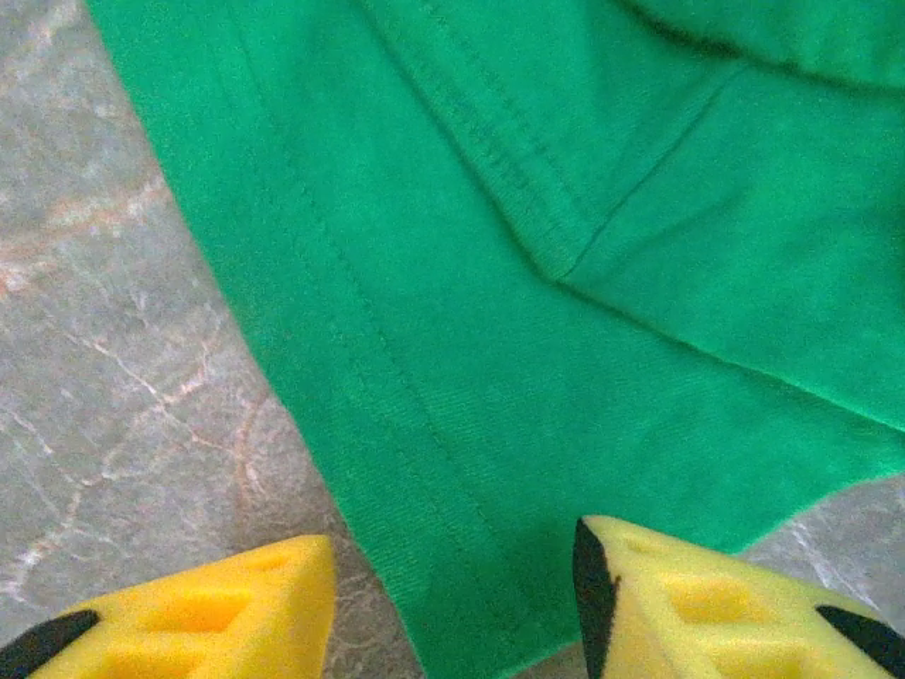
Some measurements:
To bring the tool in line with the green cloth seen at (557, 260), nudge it right.
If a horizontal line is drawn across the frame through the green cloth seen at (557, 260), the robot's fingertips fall below it.
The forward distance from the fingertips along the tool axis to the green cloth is 2.8 centimetres.
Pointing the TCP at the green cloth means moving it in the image up.
